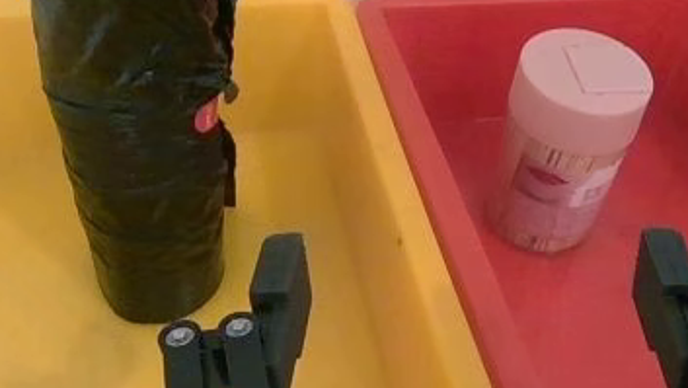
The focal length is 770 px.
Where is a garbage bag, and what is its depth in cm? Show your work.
Pixel: (131, 53)
Edges: (42, 74), (232, 51)
Size in the image = sqrt((232 - 42)**2 + (74 - 51)**2) = 191 px
Actual size ~ 4.9 cm
Distance from the camera = focal length * actual size / size in the image = 770 * 4.9 / 191 = 19.8 cm
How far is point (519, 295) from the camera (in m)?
0.33
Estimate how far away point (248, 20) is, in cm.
30.9
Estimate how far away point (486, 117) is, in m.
0.38
